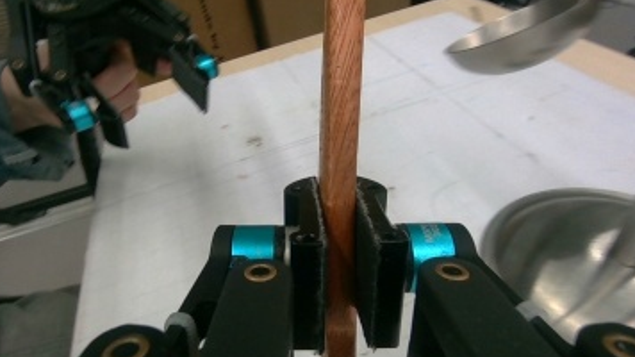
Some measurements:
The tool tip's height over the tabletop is 14.3 centimeters.
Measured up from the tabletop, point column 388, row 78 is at 0.0 centimeters.
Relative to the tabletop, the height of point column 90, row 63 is 13.1 centimeters.
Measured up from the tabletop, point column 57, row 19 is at 16.9 centimeters.
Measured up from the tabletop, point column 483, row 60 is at 12.9 centimeters.
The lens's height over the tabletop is 22.4 centimeters.
